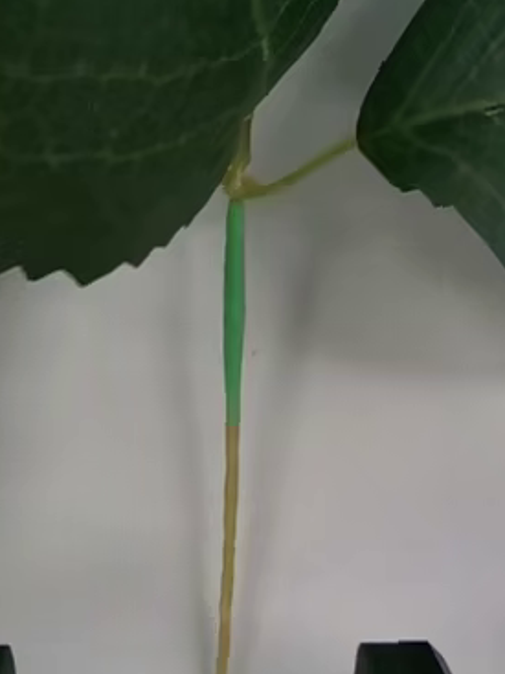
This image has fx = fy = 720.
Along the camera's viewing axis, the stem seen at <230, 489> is 16.5 centimetres out.
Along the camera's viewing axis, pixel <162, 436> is 16.3 centimetres out.
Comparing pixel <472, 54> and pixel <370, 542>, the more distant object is pixel <370, 542>.
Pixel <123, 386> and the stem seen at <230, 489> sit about 3.3 centimetres from each other.
